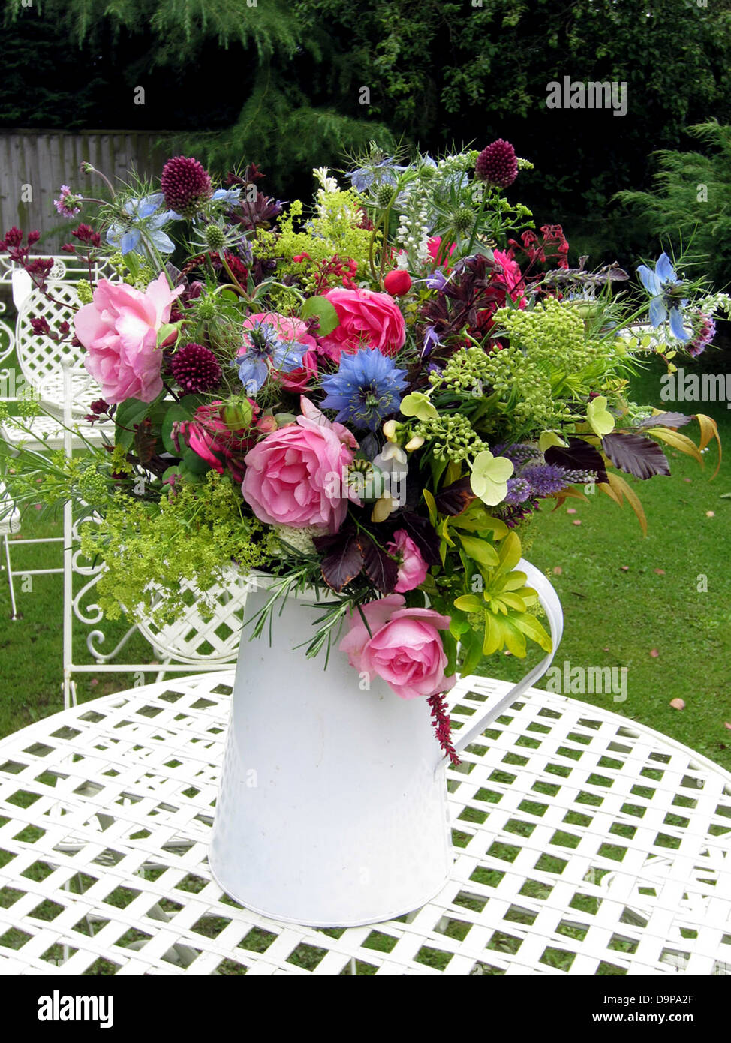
The width of the white enamel jug is 16 centimeters.
The photo places the pink rose near column 125, row 337 at a depth of 90 centimeters.
Lengthwise, the pink rose near column 125, row 337 comes in at around 8 centimeters.
